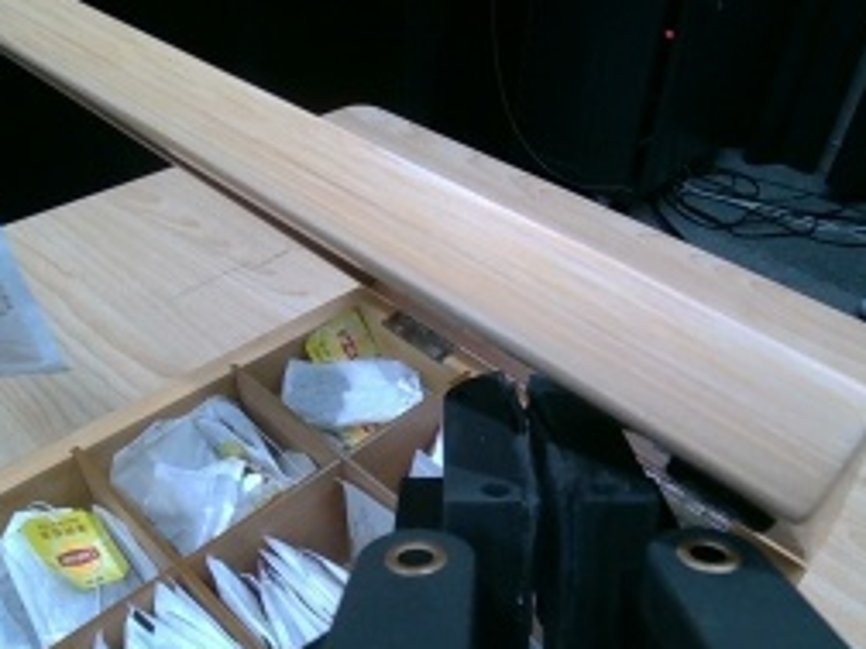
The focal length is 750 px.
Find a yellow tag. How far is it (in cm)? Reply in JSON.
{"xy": [80, 554], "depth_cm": 25.4}
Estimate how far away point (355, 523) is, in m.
0.285
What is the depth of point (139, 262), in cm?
49.2
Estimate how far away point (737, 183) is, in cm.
211.4
